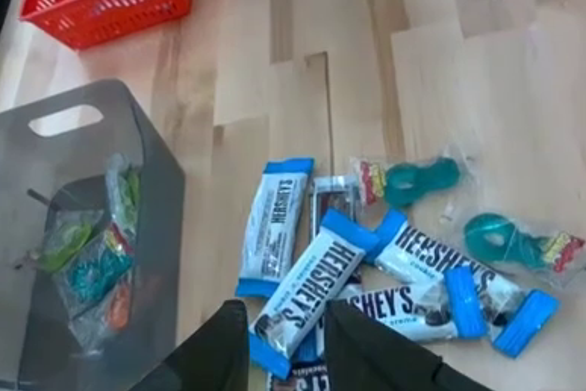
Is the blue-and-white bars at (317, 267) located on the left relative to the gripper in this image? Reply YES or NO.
NO
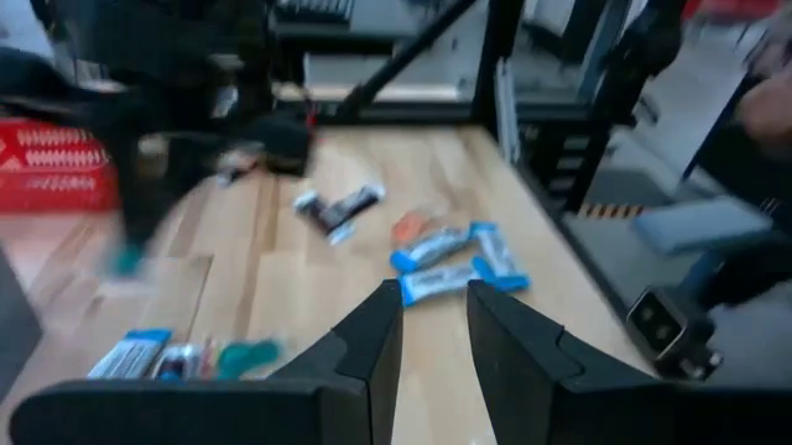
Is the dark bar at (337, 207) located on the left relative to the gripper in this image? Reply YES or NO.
YES
